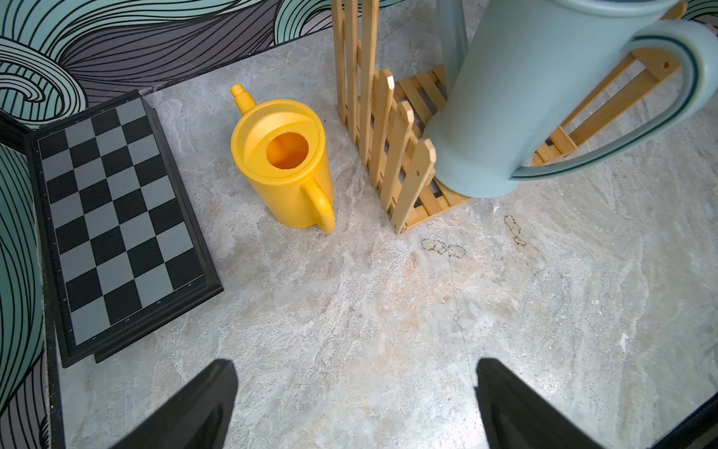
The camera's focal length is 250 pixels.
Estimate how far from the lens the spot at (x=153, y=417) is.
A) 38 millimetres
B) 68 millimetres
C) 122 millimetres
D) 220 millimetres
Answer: B
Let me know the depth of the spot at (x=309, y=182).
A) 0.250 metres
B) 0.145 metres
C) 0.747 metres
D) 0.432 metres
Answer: A
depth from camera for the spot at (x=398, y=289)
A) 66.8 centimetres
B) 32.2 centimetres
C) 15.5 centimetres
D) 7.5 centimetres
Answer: B
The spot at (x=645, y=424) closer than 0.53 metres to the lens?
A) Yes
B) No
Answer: A
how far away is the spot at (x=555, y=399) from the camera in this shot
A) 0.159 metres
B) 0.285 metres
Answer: B
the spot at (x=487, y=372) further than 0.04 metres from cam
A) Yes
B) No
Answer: A
